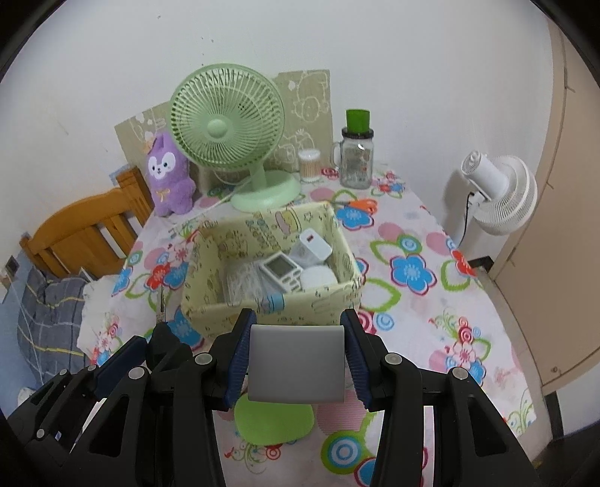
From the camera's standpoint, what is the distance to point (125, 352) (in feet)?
0.348

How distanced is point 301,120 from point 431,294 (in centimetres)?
50.1

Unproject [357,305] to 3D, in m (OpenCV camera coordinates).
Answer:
(0.069, 0.057, 0.257)

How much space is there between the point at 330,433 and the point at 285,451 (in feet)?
0.183

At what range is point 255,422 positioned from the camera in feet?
0.696

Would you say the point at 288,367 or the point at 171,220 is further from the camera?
the point at 171,220

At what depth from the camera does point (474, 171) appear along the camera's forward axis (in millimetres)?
489

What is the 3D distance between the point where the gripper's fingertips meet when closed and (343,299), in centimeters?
11.8

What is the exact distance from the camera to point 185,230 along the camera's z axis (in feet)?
1.599

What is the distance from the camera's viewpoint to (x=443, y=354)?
24.2 cm

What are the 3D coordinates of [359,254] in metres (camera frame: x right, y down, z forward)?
(0.102, -0.003, 0.380)

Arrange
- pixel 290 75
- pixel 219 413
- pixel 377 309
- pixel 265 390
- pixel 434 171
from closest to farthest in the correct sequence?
1. pixel 265 390
2. pixel 219 413
3. pixel 377 309
4. pixel 290 75
5. pixel 434 171

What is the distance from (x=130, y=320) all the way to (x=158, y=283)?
9.3cm

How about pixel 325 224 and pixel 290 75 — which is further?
pixel 290 75

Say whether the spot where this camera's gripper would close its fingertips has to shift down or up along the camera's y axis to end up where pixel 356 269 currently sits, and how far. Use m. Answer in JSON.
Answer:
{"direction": "up", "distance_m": 0.023}

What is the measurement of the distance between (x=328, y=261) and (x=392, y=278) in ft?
0.360

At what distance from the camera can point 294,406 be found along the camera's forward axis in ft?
0.731

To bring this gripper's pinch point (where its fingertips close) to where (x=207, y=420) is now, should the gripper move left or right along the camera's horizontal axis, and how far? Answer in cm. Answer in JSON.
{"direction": "left", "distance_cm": 2.7}

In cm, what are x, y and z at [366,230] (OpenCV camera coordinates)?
(12.8, -5.0, 42.0)

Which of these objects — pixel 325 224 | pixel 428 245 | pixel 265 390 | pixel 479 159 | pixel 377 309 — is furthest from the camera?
pixel 479 159

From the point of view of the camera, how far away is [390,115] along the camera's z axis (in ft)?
1.711

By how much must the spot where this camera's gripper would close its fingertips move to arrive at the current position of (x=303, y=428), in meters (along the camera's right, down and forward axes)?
(0.005, 0.154, 0.074)

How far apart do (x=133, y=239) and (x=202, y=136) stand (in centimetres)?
55.1

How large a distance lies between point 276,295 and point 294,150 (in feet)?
1.590

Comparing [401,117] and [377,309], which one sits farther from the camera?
[401,117]

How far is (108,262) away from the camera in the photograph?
715mm

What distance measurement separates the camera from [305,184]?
1.845 ft
